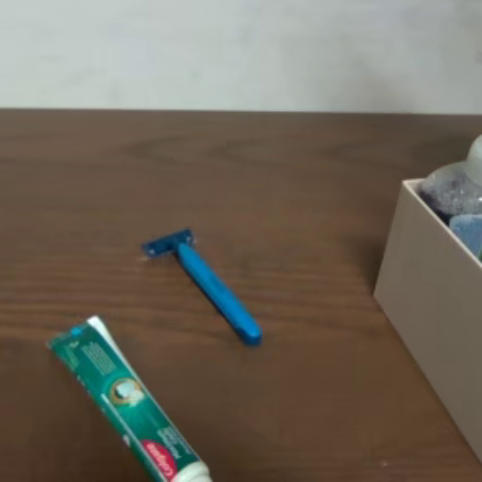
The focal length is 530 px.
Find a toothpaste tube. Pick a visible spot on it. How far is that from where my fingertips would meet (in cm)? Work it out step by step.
Where the fingertips would meet: at (223, 376), depth ≈ 9.5 cm
Toothpaste tube: at (86, 348), depth ≈ 29.9 cm
Ahead = object depth - fingertip depth = 29.9 - 9.5 = 20.4 cm
Right of the fingertips ≈ -7.9 cm
Down from the fingertips ≈ 5.7 cm
Distance = √(ahead² + right² + down²) = √(20.4² + (-7.9)² + 5.7²) = 22.6 cm
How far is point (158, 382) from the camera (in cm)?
29.8
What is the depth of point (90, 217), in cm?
43.0
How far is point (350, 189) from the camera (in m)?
0.487
